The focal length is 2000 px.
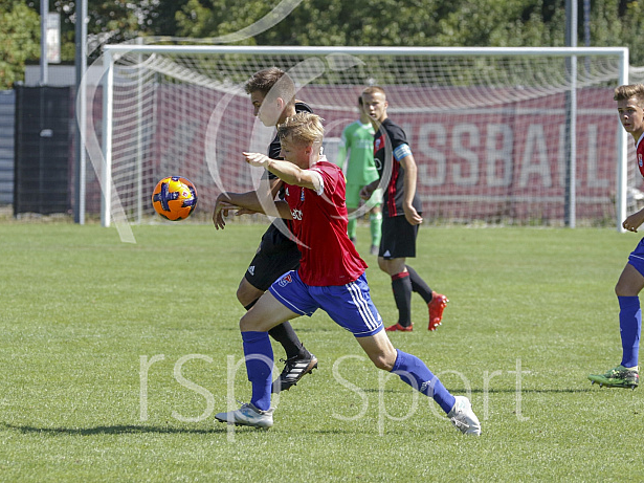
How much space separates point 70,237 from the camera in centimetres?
3510

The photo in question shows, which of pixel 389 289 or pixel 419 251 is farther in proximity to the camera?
pixel 419 251

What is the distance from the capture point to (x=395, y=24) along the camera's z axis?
66.9 m

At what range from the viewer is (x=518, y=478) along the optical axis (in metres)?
8.88

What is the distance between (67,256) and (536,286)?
779cm

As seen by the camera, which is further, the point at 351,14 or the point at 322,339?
the point at 351,14

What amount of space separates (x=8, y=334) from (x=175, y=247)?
643 inches

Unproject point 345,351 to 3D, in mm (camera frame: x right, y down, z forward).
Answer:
(178, 851, 15455)

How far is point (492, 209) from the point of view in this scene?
161ft

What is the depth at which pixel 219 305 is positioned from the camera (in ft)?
66.2

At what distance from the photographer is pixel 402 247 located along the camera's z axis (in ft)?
58.0

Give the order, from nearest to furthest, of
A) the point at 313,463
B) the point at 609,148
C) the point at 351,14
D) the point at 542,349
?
the point at 313,463 < the point at 542,349 < the point at 609,148 < the point at 351,14

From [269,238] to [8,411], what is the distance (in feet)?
7.11

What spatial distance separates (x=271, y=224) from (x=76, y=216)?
30.1m

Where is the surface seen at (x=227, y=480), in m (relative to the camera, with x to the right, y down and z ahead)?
(-0.41, 1.03, 8.62)

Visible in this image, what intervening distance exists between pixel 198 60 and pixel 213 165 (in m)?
2.97

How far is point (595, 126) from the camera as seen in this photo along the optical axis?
4939 cm

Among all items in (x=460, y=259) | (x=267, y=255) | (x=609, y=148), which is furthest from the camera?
(x=609, y=148)

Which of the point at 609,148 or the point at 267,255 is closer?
the point at 267,255

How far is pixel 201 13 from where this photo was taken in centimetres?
7260

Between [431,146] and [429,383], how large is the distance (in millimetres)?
39697

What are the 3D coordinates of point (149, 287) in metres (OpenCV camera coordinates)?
(-1.96, 0.52, 22.69)

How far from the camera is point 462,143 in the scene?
163ft
